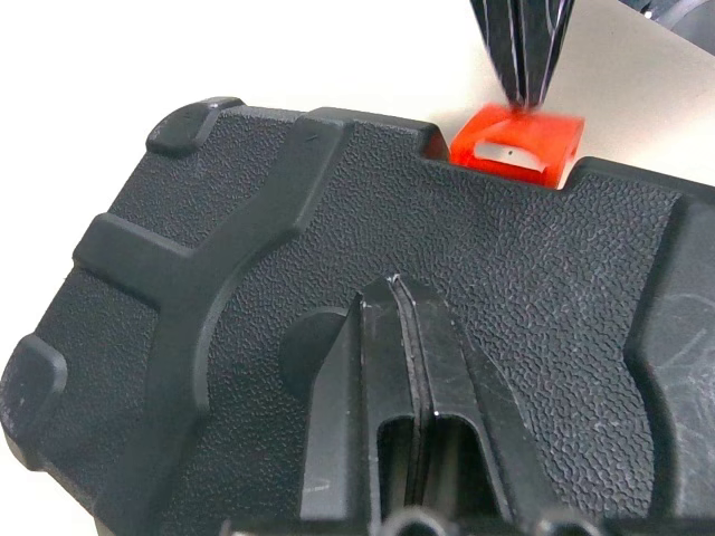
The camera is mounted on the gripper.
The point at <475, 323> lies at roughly 11 centimetres from the camera.
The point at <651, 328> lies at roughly 10 centimetres from the camera.
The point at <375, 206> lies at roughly 13 centimetres from the camera.
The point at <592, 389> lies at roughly 10 centimetres from the camera.
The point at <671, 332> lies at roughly 10 centimetres from the camera.
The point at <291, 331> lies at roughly 13 centimetres from the camera.
